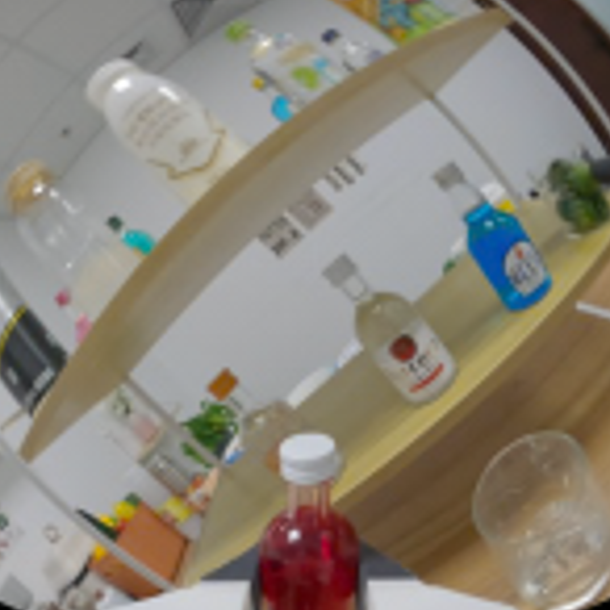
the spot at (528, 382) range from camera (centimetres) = 36.2
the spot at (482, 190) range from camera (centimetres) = 61.6
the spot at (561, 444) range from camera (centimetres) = 13.3
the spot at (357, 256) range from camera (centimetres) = 199.8
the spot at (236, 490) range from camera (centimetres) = 31.3
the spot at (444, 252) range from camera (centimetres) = 200.2
